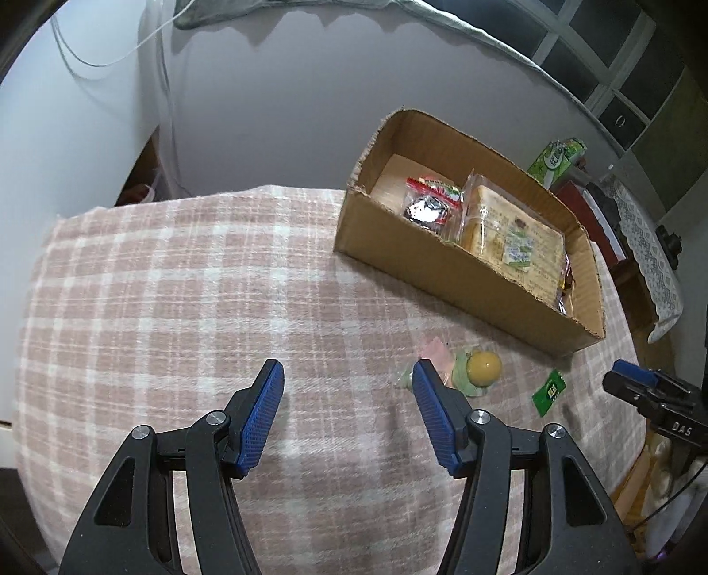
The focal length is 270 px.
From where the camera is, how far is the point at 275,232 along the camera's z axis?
0.20 meters

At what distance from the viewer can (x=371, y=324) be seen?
186mm

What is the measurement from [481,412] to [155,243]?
0.23m

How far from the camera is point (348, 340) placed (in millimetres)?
177

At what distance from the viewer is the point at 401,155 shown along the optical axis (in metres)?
0.27

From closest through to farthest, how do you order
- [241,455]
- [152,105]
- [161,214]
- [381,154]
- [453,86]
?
[241,455] → [161,214] → [381,154] → [152,105] → [453,86]

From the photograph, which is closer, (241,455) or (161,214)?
(241,455)

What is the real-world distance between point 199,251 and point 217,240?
0.051 ft

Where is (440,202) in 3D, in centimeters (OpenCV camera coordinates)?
(7.5, -7.4, 20.5)

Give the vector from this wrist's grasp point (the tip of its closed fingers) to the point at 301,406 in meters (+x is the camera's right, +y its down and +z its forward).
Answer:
(-0.029, 0.033, 0.022)

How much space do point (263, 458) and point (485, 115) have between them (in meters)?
0.81

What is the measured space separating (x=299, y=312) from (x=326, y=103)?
537 millimetres

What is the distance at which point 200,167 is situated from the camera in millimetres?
577

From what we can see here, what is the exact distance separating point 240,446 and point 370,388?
0.11m

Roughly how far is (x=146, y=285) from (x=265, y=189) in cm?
12.8

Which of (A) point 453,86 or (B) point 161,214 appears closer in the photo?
(B) point 161,214

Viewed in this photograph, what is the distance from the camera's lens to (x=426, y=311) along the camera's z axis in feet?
0.66

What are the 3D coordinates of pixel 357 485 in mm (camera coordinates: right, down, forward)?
(5, 118, 137)

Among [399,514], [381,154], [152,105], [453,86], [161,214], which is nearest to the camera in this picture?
[399,514]

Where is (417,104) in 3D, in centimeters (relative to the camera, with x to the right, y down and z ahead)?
(16.1, -44.8, 51.8)

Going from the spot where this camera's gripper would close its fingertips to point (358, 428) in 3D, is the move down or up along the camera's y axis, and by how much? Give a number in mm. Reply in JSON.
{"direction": "down", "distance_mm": 49}

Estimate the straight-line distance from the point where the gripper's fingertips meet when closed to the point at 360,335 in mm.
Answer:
52

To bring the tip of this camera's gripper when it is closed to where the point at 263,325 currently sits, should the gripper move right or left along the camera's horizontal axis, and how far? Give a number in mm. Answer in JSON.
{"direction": "left", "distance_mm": 55}

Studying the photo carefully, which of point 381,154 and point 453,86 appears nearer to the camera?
point 381,154

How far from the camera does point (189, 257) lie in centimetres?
17.4

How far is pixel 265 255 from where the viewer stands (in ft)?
0.62

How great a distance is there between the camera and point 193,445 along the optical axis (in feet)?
0.20
